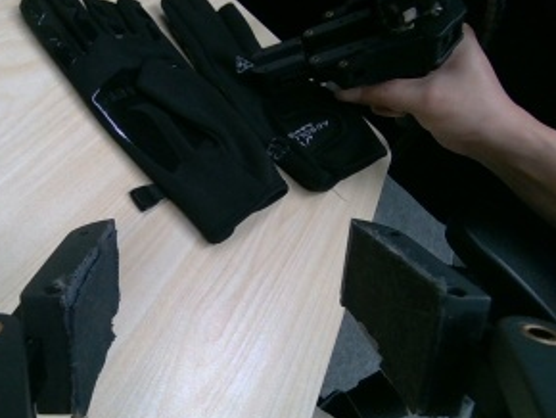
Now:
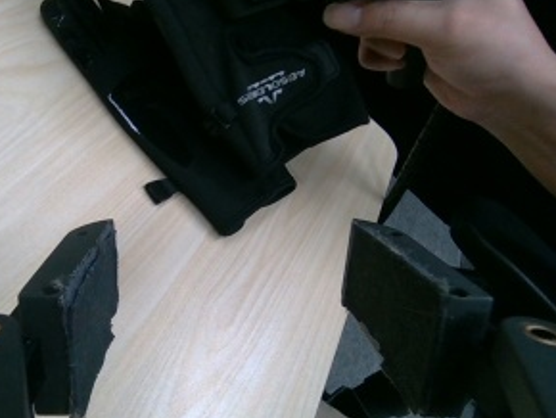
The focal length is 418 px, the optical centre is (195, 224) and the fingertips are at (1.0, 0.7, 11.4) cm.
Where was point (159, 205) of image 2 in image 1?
[145, 212]
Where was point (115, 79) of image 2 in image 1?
[100, 79]
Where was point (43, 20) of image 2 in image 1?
[22, 18]
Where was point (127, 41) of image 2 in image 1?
[112, 39]
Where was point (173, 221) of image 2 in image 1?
[160, 228]
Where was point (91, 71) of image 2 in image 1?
[73, 72]
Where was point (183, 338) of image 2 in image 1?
[169, 353]
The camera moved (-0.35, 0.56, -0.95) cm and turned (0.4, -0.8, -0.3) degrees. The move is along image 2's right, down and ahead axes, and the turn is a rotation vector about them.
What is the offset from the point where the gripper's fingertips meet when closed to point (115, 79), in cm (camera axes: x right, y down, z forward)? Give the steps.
Same point in image 1: (100, 79)
Lens distortion: small
Corrected for the turn = (100, 79) rotated by (-0.4, 0.8, 0.3) degrees = (107, 82)
Shift in x = 107 − 115 = -8 px, too small to triangulate
Estimated depth ≈ 25.8 cm
Right of the camera = (x − centre x) × depth ÷ focal length = (115 − 195) × 25.8 ÷ 418 = -4.9 cm
Down from the camera = (y − centre y) × depth ÷ focal length = (79 − 224) × 25.8 ÷ 418 = -8.9 cm
Offset = (right, down, depth) − fingertips = (-4.9, -8.9, 25.8) − (1.0, 0.7, 11.4) = (-5.9, -9.6, 14.4) cm
Is that point where the fingertips would close? no
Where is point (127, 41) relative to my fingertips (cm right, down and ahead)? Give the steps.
Same point in image 1: (112, 39)
Lens distortion: small
Corrected for the turn = (112, 39) rotated by (-0.4, 0.8, 0.3) degrees = (119, 43)
Shift in x = 119 − 127 = -8 px, too small to triangulate
Estimated depth ≈ 27.4 cm
Right of the camera = (x − centre x) × depth ÷ focal length = (127 − 195) × 27.4 ÷ 418 = -4.5 cm
Down from the camera = (y − centre y) × depth ÷ focal length = (41 − 224) × 27.4 ÷ 418 = -12.0 cm
Offset = (right, down, depth) − fingertips = (-4.5, -12.0, 27.4) − (1.0, 0.7, 11.4) = (-5.5, -12.7, 16.0) cm
Is that point where the fingertips would close? no
